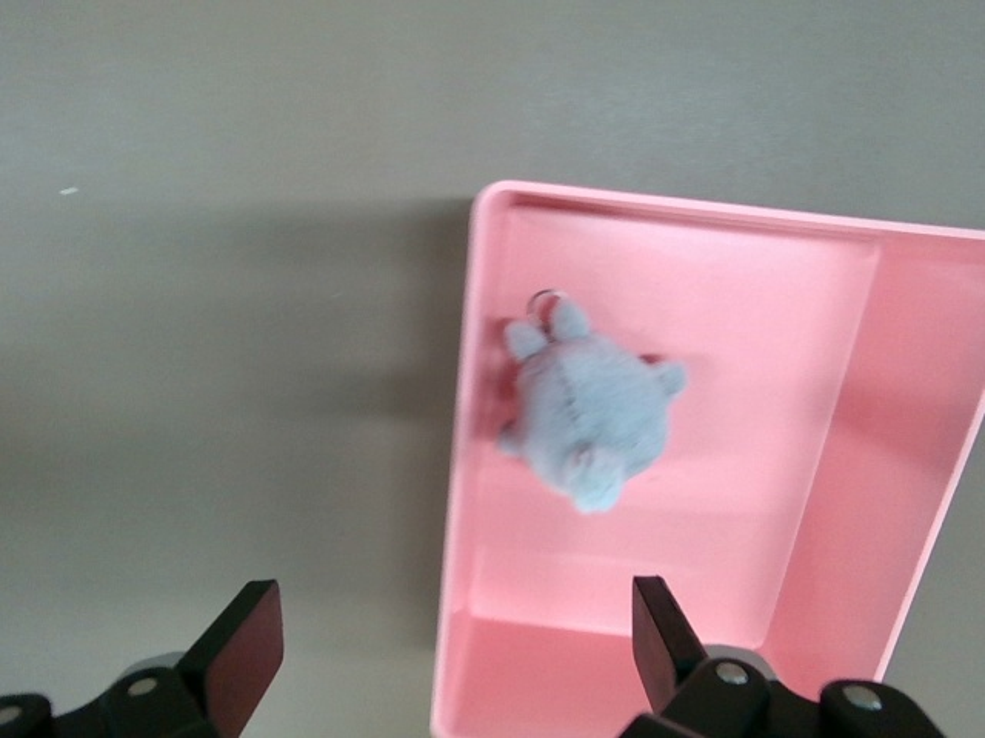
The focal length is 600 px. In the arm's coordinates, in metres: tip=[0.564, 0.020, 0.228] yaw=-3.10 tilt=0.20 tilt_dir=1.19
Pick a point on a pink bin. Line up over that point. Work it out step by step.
Pink bin: at (828, 334)
Spot straight below the gripper: (504, 362)
Error right in the picture ≈ 0.196 m
Error up in the picture ≈ 0.019 m
Picture right, in the arm's axes = (cos(yaw), sin(yaw)) = (cos(-3.10), sin(-3.10)) = (-0.999, -0.042)
Picture up, in the arm's axes = (-sin(yaw), cos(yaw)) = (0.042, -0.999)
Move = error right * picture right + error up * picture up = 0.196 * (-0.999, -0.042) + 0.019 * (0.042, -0.999) = (-0.195, -0.027) m
Goal = tip + move = (0.564, 0.020) + (-0.195, -0.027) = (0.369, -0.007) m
Length of the move = sqrt((-0.195)^2 + (-0.027)^2) = 0.197 m
Lined up to begin with (within 0.02 m)? 0.197 >= 0.02, so no
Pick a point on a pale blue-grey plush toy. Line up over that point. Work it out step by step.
Pale blue-grey plush toy: at (590, 426)
Spot straight below the gripper: (504, 362)
Error right in the picture ≈ 0.048 m
Error up in the picture ≈ -0.015 m
Picture right, in the arm's axes = (cos(yaw), sin(yaw)) = (cos(-3.10), sin(-3.10)) = (-0.999, -0.042)
Picture up, in the arm's axes = (-sin(yaw), cos(yaw)) = (0.042, -0.999)
Move = error right * picture right + error up * picture up = 0.048 * (-0.999, -0.042) + (-0.015) * (0.042, -0.999) = (-0.049, 0.013) m
Goal = tip + move = (0.564, 0.020) + (-0.049, 0.013) = (0.515, 0.033) m
Length of the move = sqrt((-0.049)^2 + 0.013^2) = 0.051 m
Lined up to begin with (within 0.02 m)? 0.051 >= 0.02, so no
